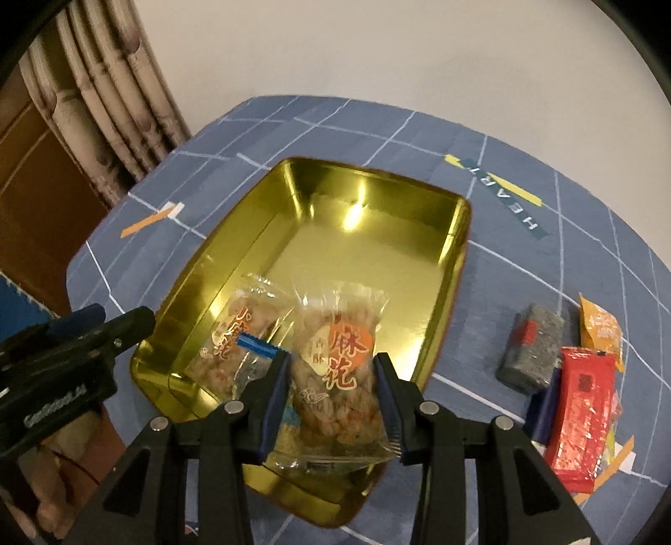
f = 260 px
Of the spot at (x=366, y=355) and the spot at (x=506, y=339), is the latter farther from the camera? True or false? true
What is the depth value of the spot at (x=286, y=380) (millimetres)? about 103 mm
What's the range from the camera to the spot at (x=405, y=363) (millimetres)? about 169 mm
What's the distance to the spot at (x=302, y=326) from the camera position (millimetres)? about 120 mm
Work out how far the spot at (x=232, y=200) is from the camera's viewpoint. [millimetres] about 270 mm
What is the distance between the camera and the spot at (x=253, y=249) (millimetres)? about 231 mm
